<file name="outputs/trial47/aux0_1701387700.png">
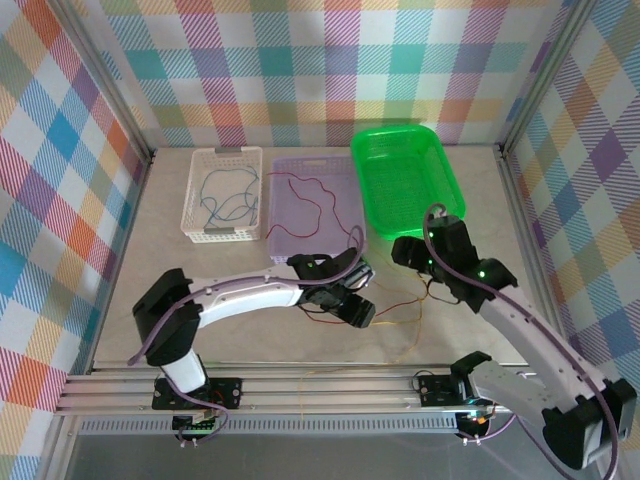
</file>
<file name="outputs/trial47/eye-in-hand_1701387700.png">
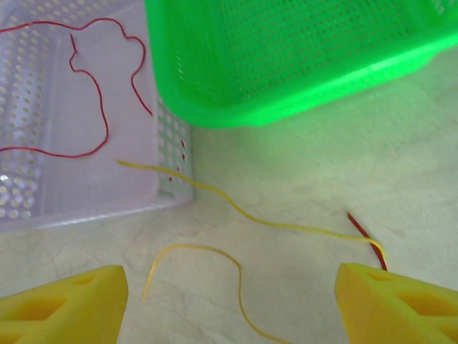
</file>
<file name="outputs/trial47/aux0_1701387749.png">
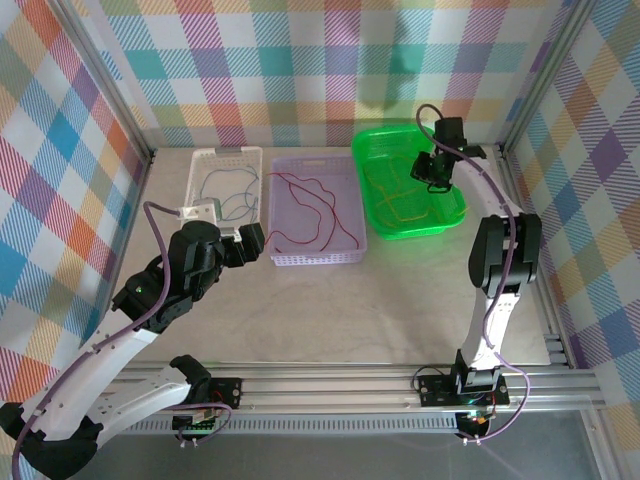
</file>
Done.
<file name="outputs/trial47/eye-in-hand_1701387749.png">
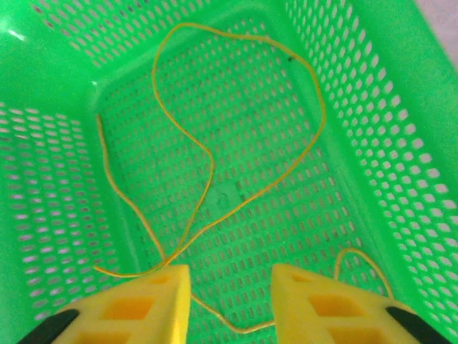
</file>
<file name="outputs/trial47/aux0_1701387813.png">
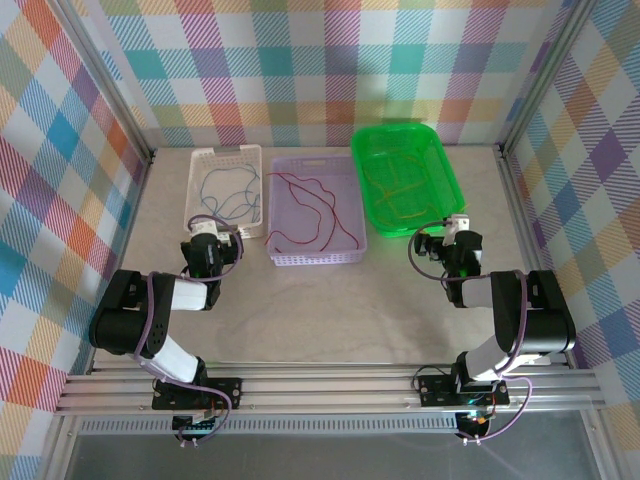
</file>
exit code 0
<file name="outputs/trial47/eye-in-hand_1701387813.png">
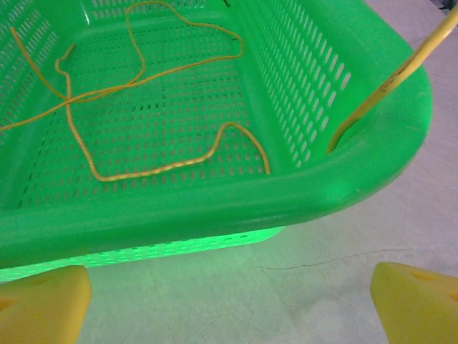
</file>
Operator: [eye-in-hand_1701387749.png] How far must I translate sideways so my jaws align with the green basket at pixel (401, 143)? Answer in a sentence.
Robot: That's 8.4 centimetres right.
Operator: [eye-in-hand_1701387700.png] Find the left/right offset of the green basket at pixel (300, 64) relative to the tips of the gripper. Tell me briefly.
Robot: 7.5 centimetres right.
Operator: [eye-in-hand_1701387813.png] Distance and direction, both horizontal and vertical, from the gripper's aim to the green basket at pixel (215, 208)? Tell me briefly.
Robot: Roughly 0.4 centimetres left and 3.3 centimetres up.
